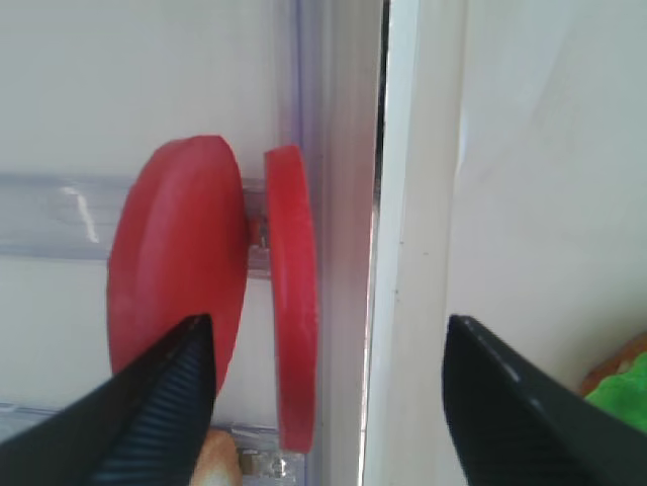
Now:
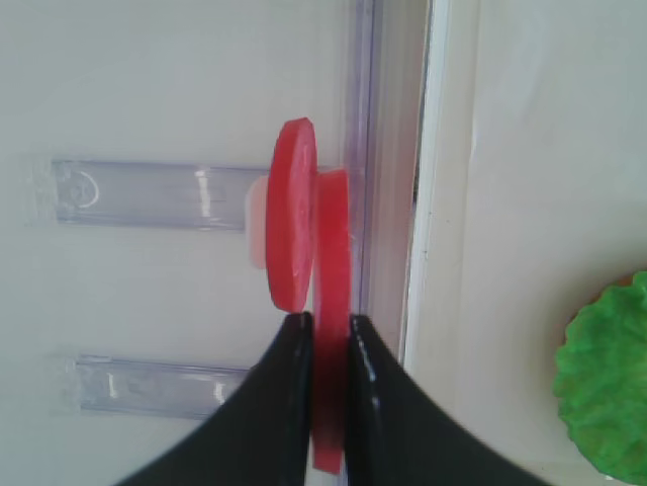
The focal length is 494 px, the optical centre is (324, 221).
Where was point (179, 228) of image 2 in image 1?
[64, 259]
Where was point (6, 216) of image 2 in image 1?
out of view
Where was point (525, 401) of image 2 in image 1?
hidden
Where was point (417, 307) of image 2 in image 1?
[384, 358]
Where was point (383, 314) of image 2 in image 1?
[341, 366]
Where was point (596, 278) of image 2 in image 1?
[625, 326]
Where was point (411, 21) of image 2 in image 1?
out of view
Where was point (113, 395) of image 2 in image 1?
hidden
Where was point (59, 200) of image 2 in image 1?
out of view
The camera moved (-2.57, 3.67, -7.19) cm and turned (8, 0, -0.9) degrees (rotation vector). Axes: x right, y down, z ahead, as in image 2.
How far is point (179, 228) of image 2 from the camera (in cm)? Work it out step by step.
Match in image 1: (64, 259)
Lens distortion: small
Corrected for the turn = (64, 259) rotated by (-8, 0, 0.9) degrees = (58, 325)
Parallax in x = 58 − 179 = -121 px
Pixels from centre = 58 − 324 = -266 px
Depth = (focal length × move right − pixels from centre × move ahead) ÷ parallax = (494 × (-2.57) − (-266) × (-7.19)) ÷ (-121) = (-1269.58 − 1912.54) ÷ (-121) = -3182.12 ÷ (-121) = 26.3 cm
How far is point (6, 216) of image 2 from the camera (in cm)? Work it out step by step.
Match in image 1: out of view, so can't triangulate
Depth ≈ 27.5 cm
